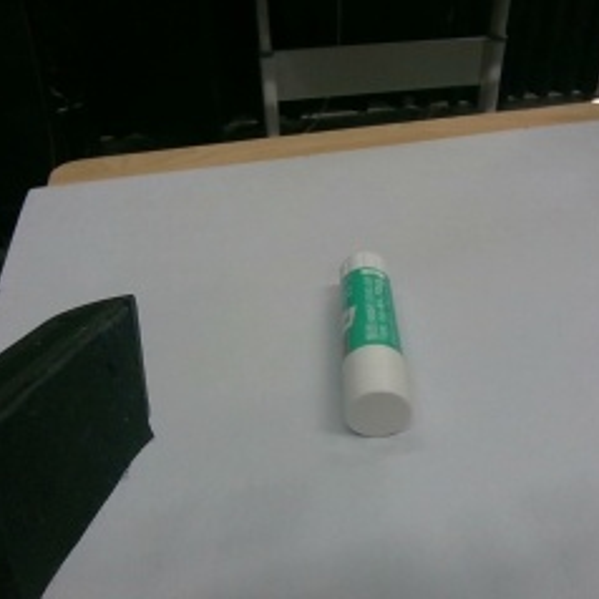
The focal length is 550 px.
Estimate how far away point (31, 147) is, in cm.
124.5
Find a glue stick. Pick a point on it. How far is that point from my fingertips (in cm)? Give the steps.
Where the fingertips would meet: pixel (406, 334), depth ≈ 11.4 cm
Glue stick: pixel (373, 366), depth ≈ 21.1 cm
Ahead = object depth − fingertip depth = 21.1 − 11.4 = 9.7 cm
Right of the fingertips ≈ -0.4 cm
Down from the fingertips ≈ 1.9 cm
Straight-line distance = √(ahead² + right² + down²) = √(9.7² + (-0.4)² + 1.9²) = 9.9 cm
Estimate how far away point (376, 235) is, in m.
0.336
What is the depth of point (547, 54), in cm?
231.4
